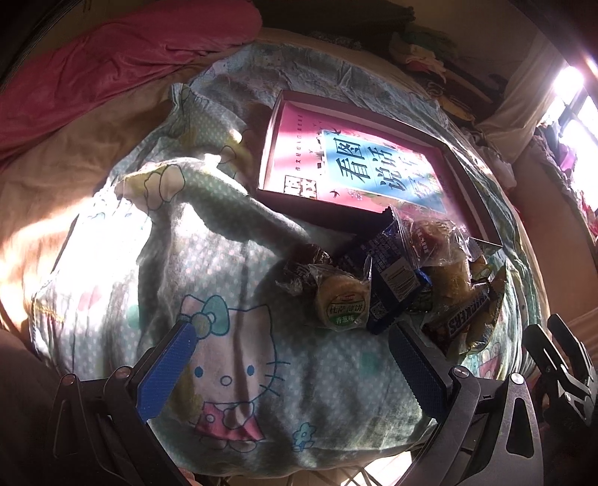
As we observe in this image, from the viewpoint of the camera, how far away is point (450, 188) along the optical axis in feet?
0.939

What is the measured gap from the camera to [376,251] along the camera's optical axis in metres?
0.161

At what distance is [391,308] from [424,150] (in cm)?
31.8

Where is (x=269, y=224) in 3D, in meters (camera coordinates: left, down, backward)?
(0.018, -0.023, -0.168)

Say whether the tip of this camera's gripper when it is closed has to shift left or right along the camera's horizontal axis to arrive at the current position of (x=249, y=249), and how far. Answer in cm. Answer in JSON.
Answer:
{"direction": "left", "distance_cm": 3.2}

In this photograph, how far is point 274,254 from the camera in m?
0.169

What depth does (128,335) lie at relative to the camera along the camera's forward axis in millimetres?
123

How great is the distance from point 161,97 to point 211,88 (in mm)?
91

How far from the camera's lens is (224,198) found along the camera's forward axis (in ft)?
0.553

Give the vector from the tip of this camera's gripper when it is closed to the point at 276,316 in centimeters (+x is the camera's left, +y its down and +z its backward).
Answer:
(1.2, 0.6, -2.3)

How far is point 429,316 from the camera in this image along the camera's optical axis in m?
0.175

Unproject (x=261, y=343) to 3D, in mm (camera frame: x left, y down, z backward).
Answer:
(22, 57, -143)

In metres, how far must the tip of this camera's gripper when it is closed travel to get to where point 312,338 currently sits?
0.035

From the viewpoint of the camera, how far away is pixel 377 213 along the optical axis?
0.571ft

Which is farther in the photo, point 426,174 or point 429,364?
point 426,174

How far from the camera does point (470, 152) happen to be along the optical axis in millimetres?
445

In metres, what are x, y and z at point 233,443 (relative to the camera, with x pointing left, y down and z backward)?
(0.043, 0.133, -0.119)

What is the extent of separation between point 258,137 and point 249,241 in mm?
139

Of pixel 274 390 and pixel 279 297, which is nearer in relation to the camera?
pixel 274 390

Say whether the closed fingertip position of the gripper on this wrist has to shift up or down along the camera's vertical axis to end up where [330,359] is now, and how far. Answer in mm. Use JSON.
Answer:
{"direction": "down", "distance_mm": 37}

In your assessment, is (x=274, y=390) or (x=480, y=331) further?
(x=480, y=331)

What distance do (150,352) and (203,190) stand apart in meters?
0.135

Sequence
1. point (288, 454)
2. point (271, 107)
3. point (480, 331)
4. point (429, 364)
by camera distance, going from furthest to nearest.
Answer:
point (271, 107) > point (480, 331) > point (288, 454) > point (429, 364)

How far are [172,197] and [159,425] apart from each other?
18.1 cm

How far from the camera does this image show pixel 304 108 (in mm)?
298

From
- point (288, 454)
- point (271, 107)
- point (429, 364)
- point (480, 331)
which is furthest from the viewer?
point (271, 107)

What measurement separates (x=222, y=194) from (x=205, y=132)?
11.3 cm
